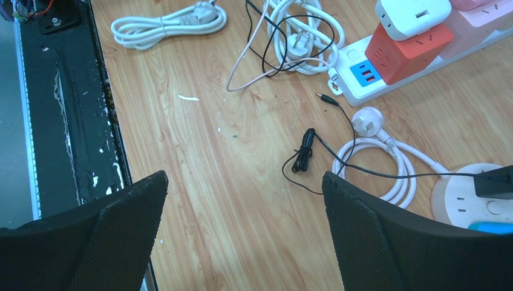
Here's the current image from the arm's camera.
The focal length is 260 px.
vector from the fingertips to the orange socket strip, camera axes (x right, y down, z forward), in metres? [0.170, -0.115, 0.142]
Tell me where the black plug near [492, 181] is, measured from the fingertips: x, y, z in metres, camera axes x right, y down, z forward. [0.249, 0.019, 0.114]
